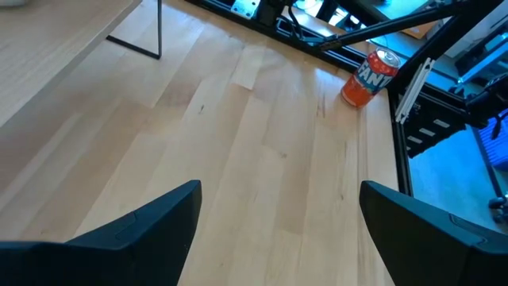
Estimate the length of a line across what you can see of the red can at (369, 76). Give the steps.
Actual size ≈ 6.0 cm
Edge pixels: (359, 67), (382, 87)
Size in pixels = √((382 - 359)² + (87 - 67)²) = 30 px
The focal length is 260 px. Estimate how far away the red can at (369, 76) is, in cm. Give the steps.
Distance = focal length · actual size / size in pixels = 260 · 6.0 / 30 = 52.0 cm
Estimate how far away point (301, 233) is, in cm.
38.4
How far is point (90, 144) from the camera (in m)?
0.355
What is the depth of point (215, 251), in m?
0.335
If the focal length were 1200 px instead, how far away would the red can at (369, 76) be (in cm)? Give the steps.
Distance = focal length · actual size / size in pixels = 1200 · 6.0 / 30 = 240.0 cm
